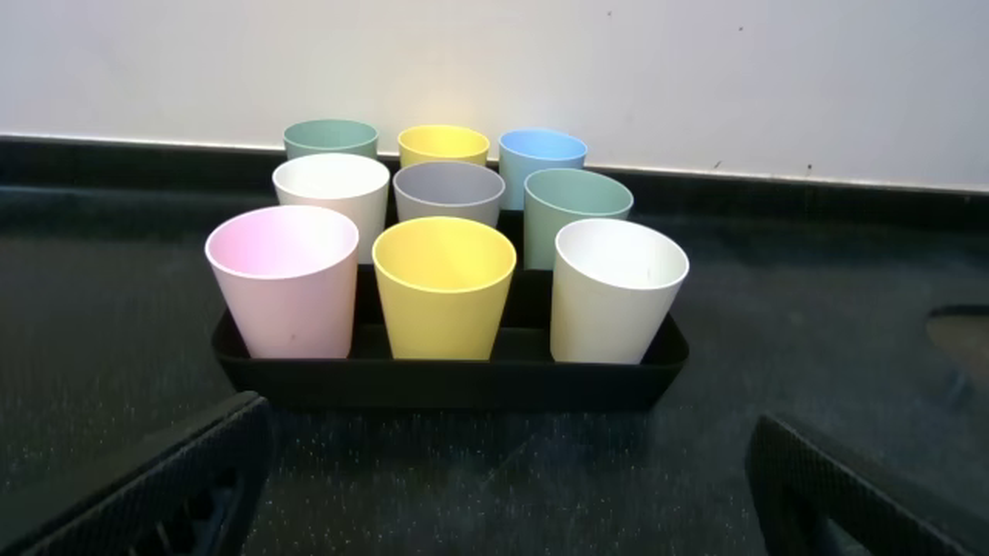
From the gripper camera's point of view, where exactly is the pink cup? Please answer with x, y, z in centimetres using the axes x right, y down, z forward. [-9.0, 0.0, 22.8]
